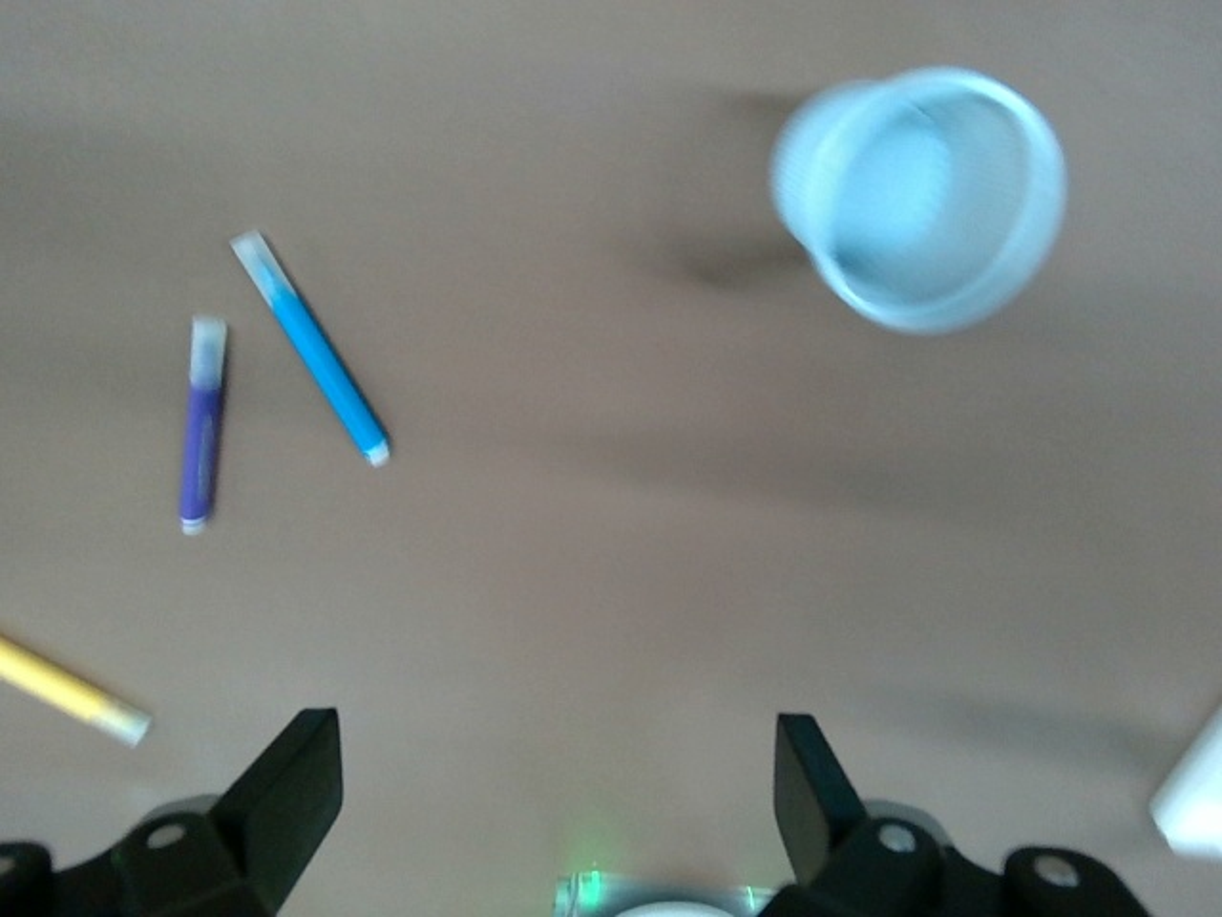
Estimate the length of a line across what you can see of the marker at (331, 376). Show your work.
Real size ≈ 13.9 cm
Endpoints: (242, 235), (385, 461)
Size in the image = √((385 − 242)² + (461 − 235)²) = 267 px
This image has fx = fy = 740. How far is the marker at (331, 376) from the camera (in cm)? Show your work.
Depth = focal length × real size ÷ size in the image = 740 × 13.9 ÷ 267 = 38.5 cm
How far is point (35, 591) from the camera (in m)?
0.473
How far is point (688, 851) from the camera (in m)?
0.591
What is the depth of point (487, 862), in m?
0.597
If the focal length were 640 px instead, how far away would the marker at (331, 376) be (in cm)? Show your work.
Depth = focal length × real size ÷ size in the image = 640 × 13.9 ÷ 267 = 33.3 cm
